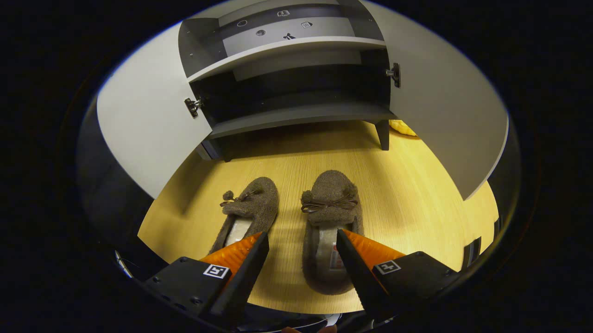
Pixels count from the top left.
Need depth of the spot at (340, 93) from the camera.
Answer:
40 cm
Let me check the distance from the spot at (252, 67) to the spot at (283, 65).
Answer:
12 cm
what is distance of the spot at (299, 81) to the camera
Answer:
47 cm
From where the camera stands, is the spot at (252, 67) or the spot at (366, 230) closer?
Answer:
the spot at (366, 230)
Tell me the distance from the viewpoint to the spot at (232, 188).
Answer:
35 cm
